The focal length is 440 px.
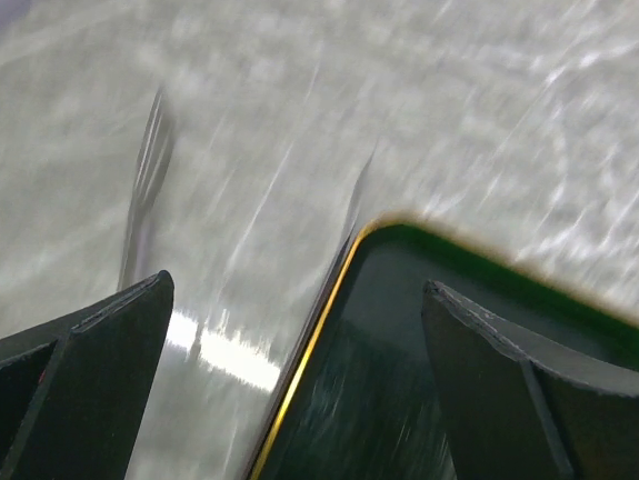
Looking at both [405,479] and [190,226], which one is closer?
[405,479]

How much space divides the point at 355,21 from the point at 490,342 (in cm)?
27.6

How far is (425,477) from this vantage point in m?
0.196

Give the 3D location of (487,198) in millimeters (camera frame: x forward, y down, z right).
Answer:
(265, -25, 102)

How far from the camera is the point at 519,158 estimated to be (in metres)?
0.282

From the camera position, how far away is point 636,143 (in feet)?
1.004

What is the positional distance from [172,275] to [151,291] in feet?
0.282

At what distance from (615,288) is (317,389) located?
18.7 centimetres

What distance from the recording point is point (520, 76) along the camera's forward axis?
0.313 meters

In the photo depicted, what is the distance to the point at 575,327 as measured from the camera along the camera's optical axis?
9.36 inches

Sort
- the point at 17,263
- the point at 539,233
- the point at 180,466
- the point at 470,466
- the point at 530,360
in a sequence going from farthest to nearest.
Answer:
1. the point at 539,233
2. the point at 17,263
3. the point at 180,466
4. the point at 470,466
5. the point at 530,360

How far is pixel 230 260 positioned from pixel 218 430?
0.080 m

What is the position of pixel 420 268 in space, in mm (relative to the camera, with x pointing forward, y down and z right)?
(236, 15, 55)

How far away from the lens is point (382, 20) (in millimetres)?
311

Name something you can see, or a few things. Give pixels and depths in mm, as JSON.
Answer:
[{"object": "silver fork", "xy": [148, 178], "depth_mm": 231}]

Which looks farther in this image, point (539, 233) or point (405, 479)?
point (539, 233)

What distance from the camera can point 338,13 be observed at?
0.305 m

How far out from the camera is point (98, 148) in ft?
0.764
